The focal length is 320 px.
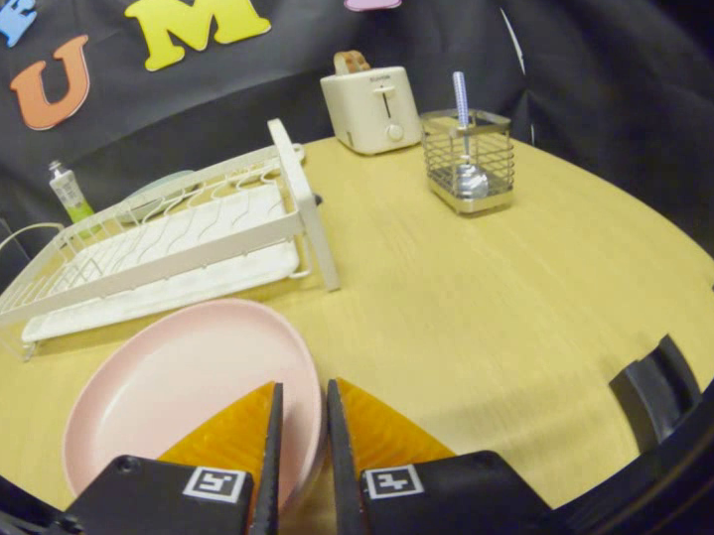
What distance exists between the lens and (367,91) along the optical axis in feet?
1.426

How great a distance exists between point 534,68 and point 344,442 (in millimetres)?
1082

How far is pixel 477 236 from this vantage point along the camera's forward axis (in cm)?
29.9

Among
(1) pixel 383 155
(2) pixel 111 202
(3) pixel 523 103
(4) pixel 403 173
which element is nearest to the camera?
(4) pixel 403 173

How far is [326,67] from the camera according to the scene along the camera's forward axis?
65.1cm

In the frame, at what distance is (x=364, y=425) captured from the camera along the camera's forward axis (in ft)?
0.343

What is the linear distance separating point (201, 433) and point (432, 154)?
0.361m

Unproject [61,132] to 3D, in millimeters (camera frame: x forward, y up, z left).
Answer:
(517, 444, 810)

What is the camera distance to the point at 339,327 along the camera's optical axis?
225 millimetres

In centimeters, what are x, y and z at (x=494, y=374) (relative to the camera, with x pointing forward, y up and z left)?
(17.4, -7.5, -8.7)

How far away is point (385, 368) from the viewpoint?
0.622 ft

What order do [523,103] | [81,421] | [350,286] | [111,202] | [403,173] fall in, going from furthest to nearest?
[523,103] → [111,202] → [403,173] → [350,286] → [81,421]

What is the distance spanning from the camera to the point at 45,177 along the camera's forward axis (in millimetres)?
566

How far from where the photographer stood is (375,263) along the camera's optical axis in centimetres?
29.1

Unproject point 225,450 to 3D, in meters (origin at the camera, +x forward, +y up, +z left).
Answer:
(0.082, -0.070, 0.040)

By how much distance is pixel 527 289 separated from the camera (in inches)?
9.03

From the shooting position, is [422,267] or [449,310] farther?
[422,267]

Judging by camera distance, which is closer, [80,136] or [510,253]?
[510,253]

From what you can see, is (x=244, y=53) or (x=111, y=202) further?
(x=111, y=202)

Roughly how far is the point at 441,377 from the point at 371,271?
13.1cm

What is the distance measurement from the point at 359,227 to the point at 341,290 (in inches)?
4.47

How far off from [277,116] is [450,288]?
0.692 meters

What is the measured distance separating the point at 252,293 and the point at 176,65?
75.6 centimetres
